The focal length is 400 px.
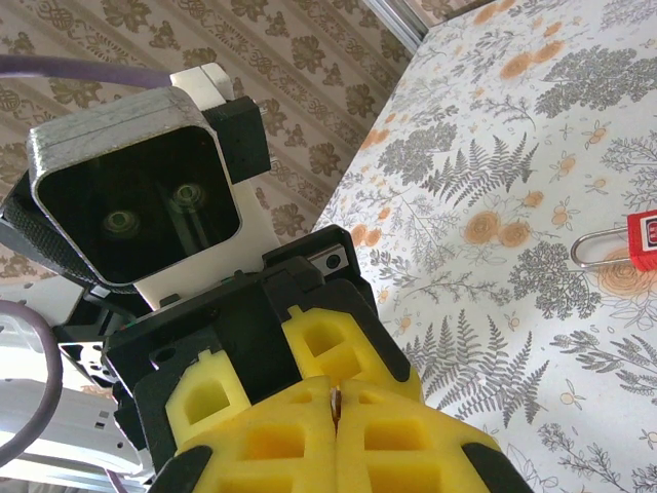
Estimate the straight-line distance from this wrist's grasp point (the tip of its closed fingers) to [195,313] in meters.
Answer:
0.060

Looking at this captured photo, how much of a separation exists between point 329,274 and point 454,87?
20.81 inches

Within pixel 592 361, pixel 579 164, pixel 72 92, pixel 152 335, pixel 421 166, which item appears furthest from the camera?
pixel 72 92

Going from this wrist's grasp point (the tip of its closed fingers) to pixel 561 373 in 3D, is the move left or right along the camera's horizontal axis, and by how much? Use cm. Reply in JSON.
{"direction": "right", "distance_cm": 16.9}

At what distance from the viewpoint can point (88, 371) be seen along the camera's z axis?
0.233m

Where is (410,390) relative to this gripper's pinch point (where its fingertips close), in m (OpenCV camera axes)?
(0.019, 0.001, 0.009)

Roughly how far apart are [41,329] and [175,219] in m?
0.182

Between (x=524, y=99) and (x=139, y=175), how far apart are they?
1.580 feet

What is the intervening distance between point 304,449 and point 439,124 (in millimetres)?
571

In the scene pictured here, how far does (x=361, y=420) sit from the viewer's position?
0.233 feet

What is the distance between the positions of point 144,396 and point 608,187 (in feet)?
1.232

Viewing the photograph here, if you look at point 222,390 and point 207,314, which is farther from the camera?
point 207,314

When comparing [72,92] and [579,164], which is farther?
[72,92]

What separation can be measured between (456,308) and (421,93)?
1.345ft

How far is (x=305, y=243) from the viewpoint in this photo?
16.0 centimetres

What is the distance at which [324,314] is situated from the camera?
0.122 meters

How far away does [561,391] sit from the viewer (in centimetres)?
28.8

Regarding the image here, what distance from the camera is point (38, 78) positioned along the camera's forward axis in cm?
57.5

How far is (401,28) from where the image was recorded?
0.796 metres

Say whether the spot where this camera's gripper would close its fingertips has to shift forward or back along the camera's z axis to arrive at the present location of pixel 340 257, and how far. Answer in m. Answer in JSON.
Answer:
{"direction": "forward", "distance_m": 0.069}

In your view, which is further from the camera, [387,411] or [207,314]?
[207,314]

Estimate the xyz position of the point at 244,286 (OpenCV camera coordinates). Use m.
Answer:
(-0.029, 0.014, 0.136)

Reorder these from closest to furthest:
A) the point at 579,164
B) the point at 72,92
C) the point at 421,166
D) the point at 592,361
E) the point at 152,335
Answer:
the point at 152,335 → the point at 592,361 → the point at 579,164 → the point at 421,166 → the point at 72,92

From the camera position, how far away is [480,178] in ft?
1.500

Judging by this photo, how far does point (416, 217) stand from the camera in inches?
20.28

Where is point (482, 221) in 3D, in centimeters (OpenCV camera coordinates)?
(16.1, -2.6, 42.5)

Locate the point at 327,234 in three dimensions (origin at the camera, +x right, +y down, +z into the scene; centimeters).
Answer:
(-0.1, -0.5, 16.1)
